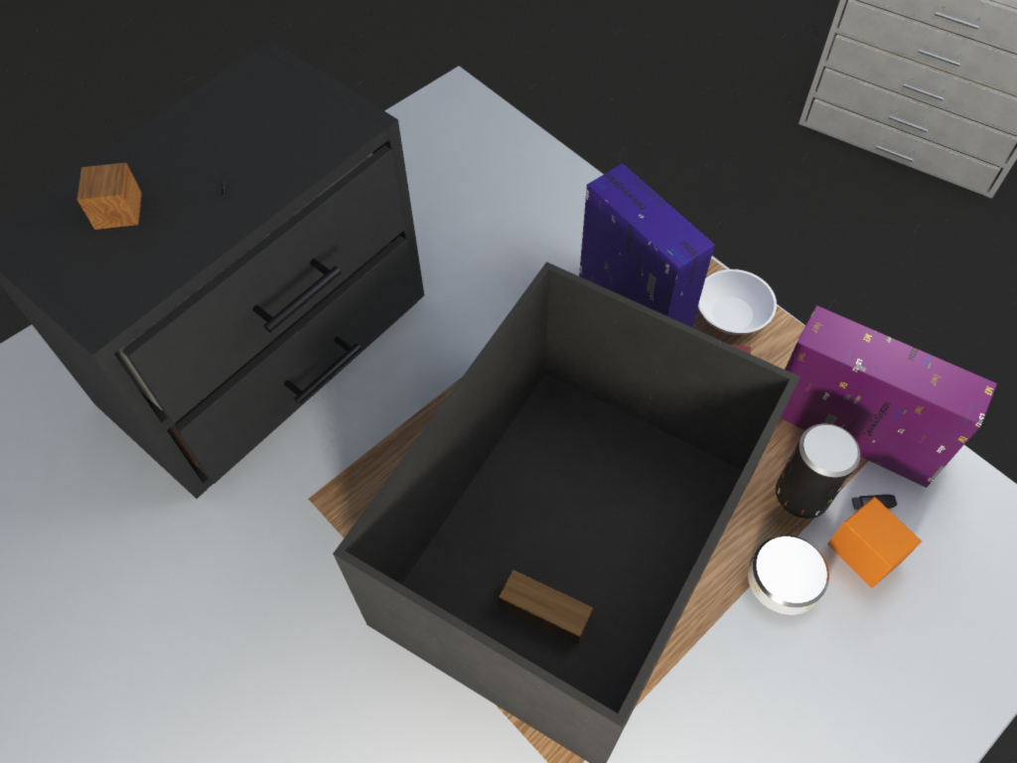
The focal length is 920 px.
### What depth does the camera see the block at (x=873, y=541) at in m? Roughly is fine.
Depth: 1.01 metres.

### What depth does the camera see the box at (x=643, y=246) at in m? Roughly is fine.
Depth: 1.07 metres.

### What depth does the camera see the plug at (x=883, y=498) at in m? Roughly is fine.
Depth: 1.10 metres.

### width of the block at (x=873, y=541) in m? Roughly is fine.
About 0.08 metres.

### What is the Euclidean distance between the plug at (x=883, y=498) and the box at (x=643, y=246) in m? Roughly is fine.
Around 0.42 metres, point to point.

